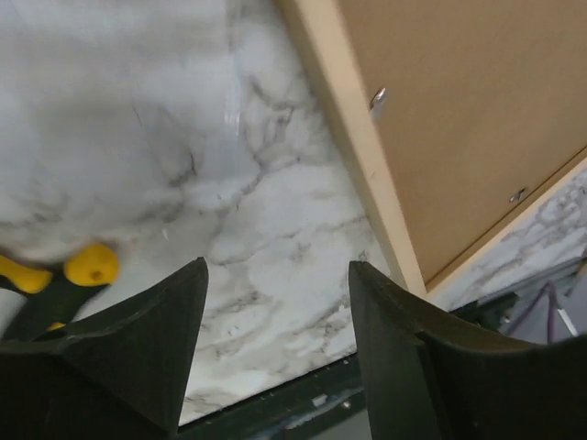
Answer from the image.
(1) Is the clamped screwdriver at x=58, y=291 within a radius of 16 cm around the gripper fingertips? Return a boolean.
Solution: true
